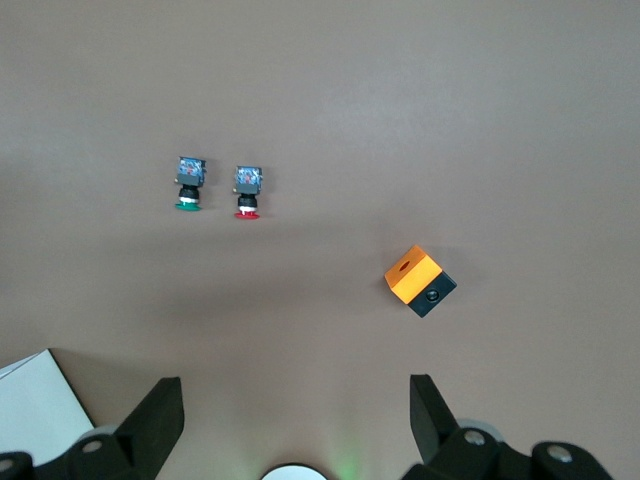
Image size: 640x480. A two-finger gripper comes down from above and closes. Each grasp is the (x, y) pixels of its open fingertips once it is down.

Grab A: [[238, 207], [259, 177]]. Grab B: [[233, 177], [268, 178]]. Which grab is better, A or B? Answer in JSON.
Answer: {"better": "B", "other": "too_narrow"}

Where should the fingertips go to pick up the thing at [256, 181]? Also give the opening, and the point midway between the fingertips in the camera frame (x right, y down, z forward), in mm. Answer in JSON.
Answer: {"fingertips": [[230, 190], [267, 194]], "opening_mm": 59, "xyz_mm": [-113, -76, 599]}

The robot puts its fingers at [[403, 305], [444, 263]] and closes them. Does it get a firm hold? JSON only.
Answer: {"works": true}

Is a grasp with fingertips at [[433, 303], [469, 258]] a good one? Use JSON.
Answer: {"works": false, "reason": "slips"}

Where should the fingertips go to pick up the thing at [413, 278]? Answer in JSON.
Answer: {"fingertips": [[402, 304], [436, 257]]}

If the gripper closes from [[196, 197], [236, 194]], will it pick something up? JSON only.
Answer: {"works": false, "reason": "finger_hits_object"}

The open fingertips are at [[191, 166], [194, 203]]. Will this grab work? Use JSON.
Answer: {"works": false, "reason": "too_narrow"}

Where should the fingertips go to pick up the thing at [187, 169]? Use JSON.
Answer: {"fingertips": [[191, 155], [191, 213]]}

